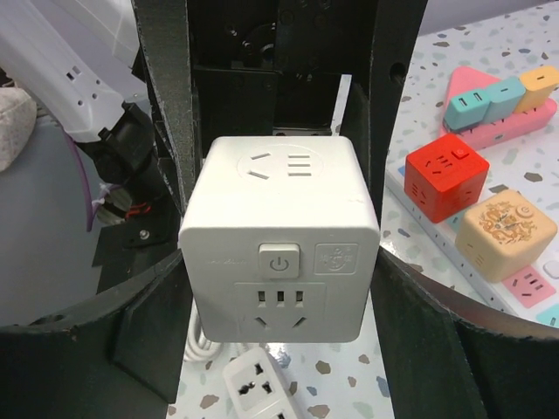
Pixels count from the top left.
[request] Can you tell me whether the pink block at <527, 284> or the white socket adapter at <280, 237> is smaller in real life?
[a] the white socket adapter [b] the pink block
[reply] [b]
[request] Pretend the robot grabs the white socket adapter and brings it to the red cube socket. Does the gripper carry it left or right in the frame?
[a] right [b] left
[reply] [a]
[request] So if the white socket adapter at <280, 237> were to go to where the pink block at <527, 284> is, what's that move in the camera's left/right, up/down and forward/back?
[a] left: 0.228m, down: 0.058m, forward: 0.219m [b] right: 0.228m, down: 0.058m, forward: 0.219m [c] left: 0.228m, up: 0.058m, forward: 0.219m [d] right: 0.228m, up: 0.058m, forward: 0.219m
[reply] [b]
